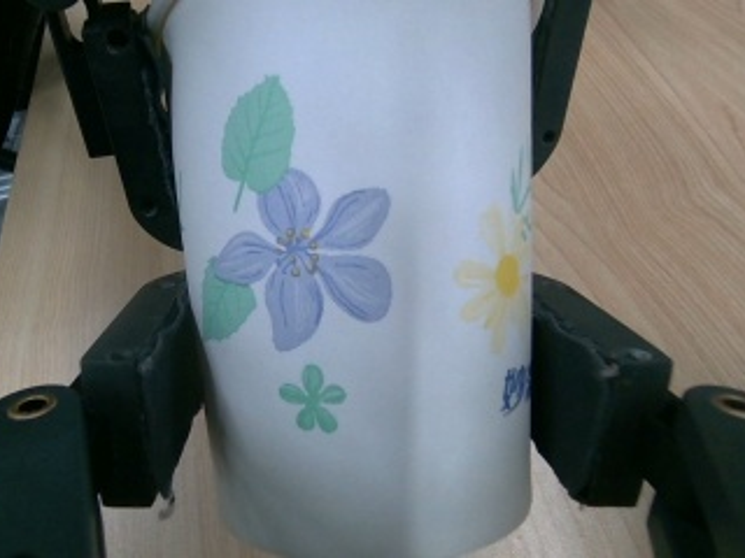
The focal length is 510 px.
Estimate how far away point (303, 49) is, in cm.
5.6
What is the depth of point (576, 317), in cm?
7.4
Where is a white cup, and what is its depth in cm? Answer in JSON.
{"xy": [352, 110], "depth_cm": 5.6}
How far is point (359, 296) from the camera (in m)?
0.06
